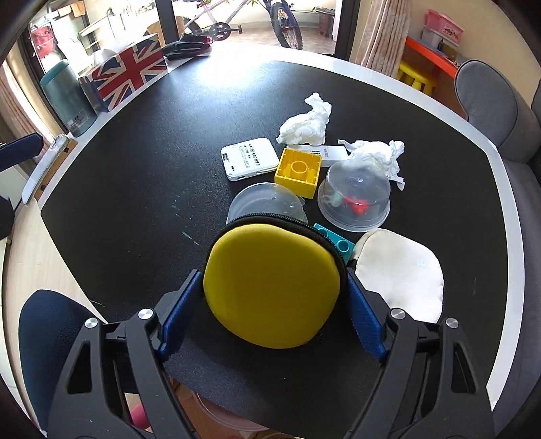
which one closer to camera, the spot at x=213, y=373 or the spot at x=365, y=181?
The spot at x=213, y=373, it seems.
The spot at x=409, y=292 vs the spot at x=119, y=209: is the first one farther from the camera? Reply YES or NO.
NO.
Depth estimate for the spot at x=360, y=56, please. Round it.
Somewhere near 89 centimeters.
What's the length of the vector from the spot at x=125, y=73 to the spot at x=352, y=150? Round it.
Around 41 centimeters.
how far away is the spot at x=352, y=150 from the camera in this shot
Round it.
Depth: 18 centimeters.
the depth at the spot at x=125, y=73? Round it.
24 centimeters from the camera.
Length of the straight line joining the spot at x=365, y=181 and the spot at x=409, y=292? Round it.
Looks like 9 centimeters.
